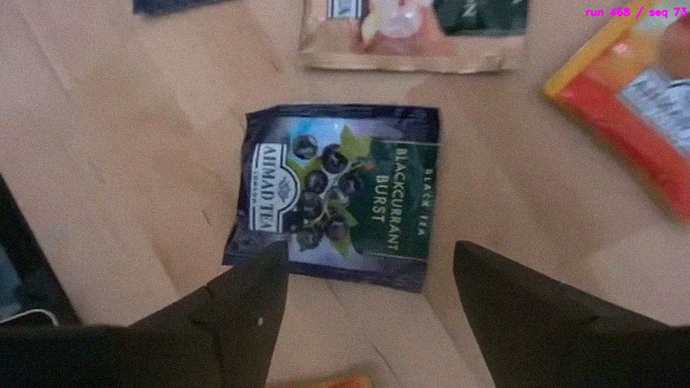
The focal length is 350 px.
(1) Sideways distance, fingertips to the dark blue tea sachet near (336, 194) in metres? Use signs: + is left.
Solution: +0.012
